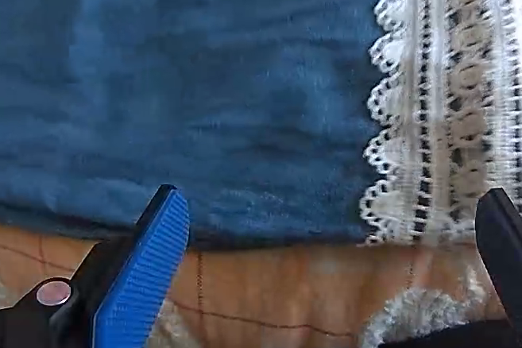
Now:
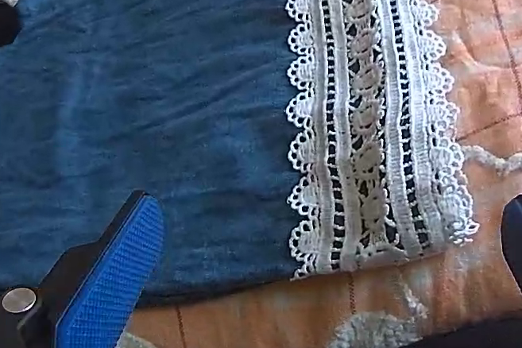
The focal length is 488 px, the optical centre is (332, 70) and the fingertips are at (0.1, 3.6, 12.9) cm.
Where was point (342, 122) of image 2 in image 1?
[437, 77]
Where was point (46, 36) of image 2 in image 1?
out of view
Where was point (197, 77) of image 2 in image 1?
out of view
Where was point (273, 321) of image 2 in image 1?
[314, 285]
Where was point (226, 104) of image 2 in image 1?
[297, 29]
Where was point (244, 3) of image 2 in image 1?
out of view
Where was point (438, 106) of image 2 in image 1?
out of view
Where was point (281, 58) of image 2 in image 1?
out of view
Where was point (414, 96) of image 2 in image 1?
out of view
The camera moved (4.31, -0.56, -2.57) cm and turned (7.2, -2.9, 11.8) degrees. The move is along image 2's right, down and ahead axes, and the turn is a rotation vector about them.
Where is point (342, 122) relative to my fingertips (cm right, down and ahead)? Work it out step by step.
Same point in image 1: (437, 77)
Lens distortion: small
Without the rotation = (437, 77) rotated by (-7.2, 2.9, -11.8) degrees = (469, 114)
Disparity in x = 469 - 342 = 127 px
Pixels from centre = 469 - 332 = 137 px
Depth = (focal length * move right - pixels from centre * move ahead) / disparity = (488 * 4.31 - 137 * (-2.57)) / 127 = (2103.28 - (-352.09)) / 127 = 2455.37 / 127 = 19.3 cm
Right of the camera = (x - centre x) * depth / focal length = (342 - 332) * 19.3 / 488 = 0.4 cm
Down from the camera = (y - centre y) * depth / focal length = (122 - 70) * 19.3 / 488 = 2.1 cm
From the fingertips = (right, down, depth) - fingertips = (0.4, 2.1, 19.3) - (0.1, 3.6, 12.9) = (0.3, -1.5, 6.4) cm
Is that point where the fingertips would close? no
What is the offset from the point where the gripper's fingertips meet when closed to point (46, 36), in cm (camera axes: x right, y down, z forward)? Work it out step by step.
Same point in image 1: out of view, so can't triangulate
Estimated depth ~ 29.3 cm
Right of the camera ~ -19.6 cm
Down from the camera ~ -2.4 cm
From the fingertips = (right, down, depth) - fingertips = (-19.6, -2.4, 29.3) - (0.1, 3.6, 12.9) = (-19.7, -6.0, 16.4) cm
Is that point where the fingertips would close? no
